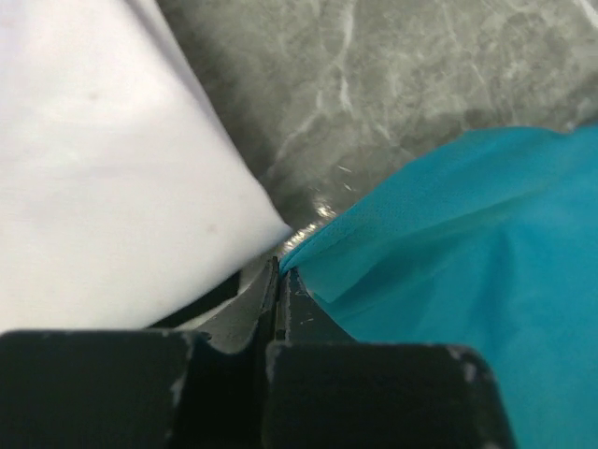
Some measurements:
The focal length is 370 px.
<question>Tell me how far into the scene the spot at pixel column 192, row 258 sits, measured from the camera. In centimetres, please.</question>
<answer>About 13.8 cm.</answer>
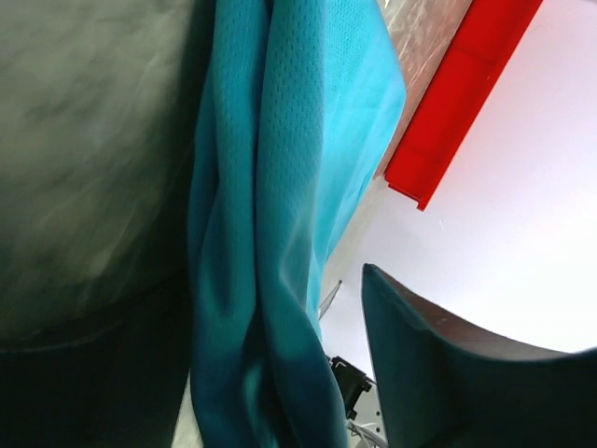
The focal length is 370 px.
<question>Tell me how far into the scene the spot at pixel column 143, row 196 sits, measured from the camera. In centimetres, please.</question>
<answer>About 9.9 cm.</answer>
